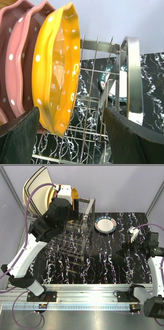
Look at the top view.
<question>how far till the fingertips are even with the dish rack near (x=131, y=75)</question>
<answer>Roughly 80 millimeters</answer>
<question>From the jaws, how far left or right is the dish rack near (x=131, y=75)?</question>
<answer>86 millimeters to the right</answer>
